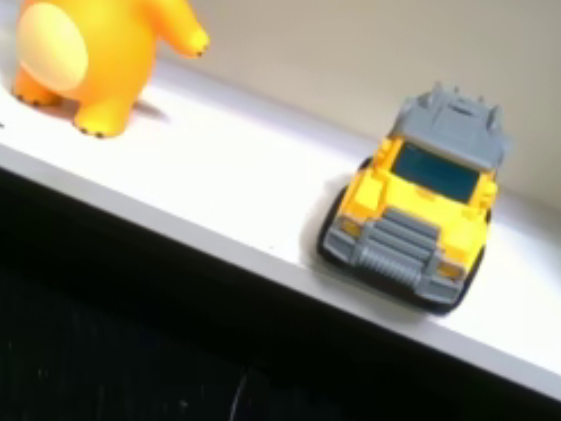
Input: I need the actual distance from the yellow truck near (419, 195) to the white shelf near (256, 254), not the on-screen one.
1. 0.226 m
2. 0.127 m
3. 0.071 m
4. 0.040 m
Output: 3. 0.071 m
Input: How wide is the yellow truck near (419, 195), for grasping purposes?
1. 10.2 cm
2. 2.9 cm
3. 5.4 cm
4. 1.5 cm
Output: 3. 5.4 cm
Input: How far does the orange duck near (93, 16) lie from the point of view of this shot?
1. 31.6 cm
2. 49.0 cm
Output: 1. 31.6 cm
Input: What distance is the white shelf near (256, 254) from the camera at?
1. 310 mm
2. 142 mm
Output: 1. 310 mm
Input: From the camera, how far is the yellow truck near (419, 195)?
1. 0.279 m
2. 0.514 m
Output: 1. 0.279 m
